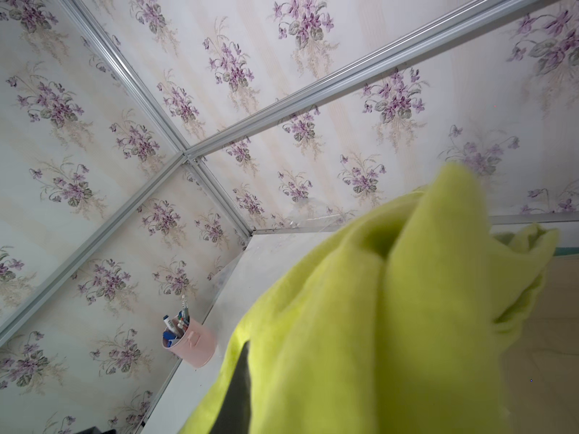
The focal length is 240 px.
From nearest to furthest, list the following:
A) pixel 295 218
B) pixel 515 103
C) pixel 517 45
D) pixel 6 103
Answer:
pixel 517 45
pixel 515 103
pixel 6 103
pixel 295 218

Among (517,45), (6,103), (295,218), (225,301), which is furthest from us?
(295,218)

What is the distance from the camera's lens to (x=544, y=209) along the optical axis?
54.1 cm

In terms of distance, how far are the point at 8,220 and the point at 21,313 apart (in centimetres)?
19.5

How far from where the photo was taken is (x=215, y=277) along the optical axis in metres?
0.911

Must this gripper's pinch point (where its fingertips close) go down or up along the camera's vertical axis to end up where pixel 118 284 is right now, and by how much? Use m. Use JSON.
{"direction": "down", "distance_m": 0.130}

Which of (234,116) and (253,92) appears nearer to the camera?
(253,92)

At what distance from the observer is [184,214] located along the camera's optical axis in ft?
2.722

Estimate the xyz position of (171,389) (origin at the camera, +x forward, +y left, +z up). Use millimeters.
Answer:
(645, 326, -442)

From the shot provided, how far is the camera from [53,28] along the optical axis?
0.565 m

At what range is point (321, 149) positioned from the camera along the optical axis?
25.71 inches

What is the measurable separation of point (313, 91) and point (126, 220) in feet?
2.013

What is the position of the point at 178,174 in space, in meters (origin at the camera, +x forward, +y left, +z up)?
(0.822, 0.390, 0.140)

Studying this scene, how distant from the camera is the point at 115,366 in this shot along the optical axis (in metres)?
0.640

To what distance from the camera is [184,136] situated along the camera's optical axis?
2.628 ft

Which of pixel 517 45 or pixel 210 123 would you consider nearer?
pixel 517 45

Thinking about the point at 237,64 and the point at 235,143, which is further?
the point at 235,143

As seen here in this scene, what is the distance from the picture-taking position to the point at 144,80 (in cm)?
70.0

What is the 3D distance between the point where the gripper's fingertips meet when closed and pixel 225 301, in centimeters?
74.8

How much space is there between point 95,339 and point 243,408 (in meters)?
0.786

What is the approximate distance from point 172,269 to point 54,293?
0.986ft

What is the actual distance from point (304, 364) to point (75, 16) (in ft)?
3.077

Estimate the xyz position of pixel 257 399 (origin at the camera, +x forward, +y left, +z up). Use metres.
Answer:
(0.066, 0.009, -0.046)

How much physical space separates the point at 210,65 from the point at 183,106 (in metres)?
0.178

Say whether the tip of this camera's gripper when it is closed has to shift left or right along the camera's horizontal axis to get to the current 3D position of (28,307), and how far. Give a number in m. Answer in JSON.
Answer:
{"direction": "left", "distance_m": 0.567}

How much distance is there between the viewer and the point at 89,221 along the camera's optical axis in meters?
0.607

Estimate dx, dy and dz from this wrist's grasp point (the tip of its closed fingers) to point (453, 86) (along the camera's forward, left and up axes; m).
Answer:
(0.370, -0.301, 0.270)
